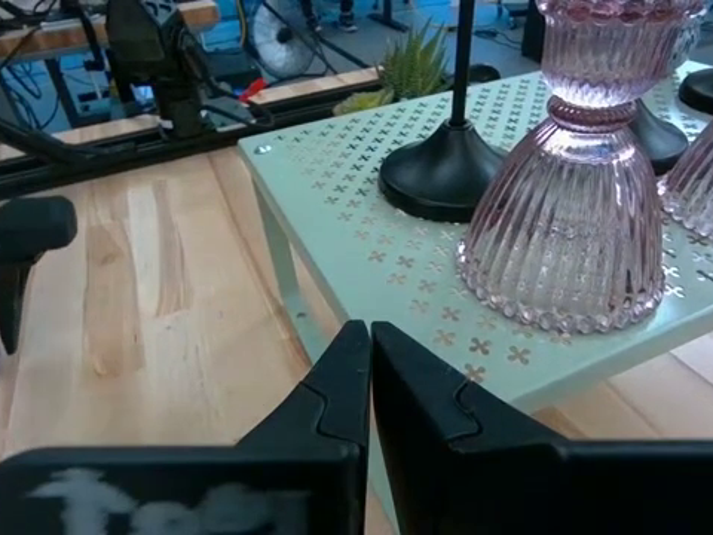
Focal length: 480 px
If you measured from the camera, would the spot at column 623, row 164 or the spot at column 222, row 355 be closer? the spot at column 623, row 164
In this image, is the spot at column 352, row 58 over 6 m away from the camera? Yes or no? no
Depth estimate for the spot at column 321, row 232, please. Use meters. about 0.207 m
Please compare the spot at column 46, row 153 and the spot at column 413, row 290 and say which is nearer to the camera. the spot at column 413, row 290
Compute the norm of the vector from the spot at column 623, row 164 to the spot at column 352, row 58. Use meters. about 3.555 m
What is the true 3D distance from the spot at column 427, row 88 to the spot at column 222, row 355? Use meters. about 0.330 m
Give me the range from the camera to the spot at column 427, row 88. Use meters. about 0.488 m
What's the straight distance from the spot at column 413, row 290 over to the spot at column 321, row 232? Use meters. about 0.053 m
